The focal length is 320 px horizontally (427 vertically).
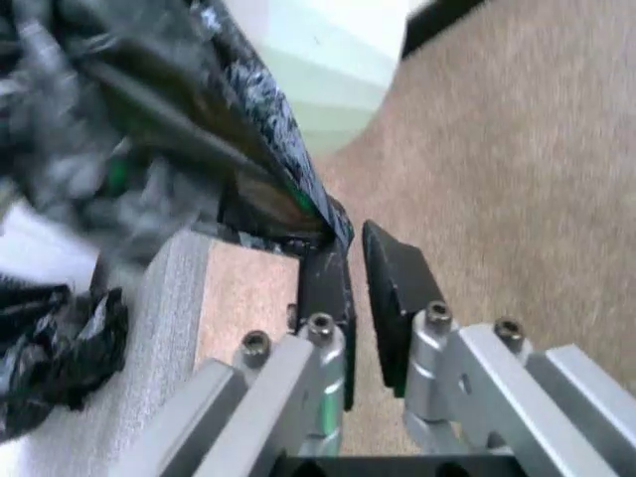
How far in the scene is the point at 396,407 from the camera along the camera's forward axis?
16.60 inches

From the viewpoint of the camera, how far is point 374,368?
45.7 centimetres

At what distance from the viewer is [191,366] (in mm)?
721
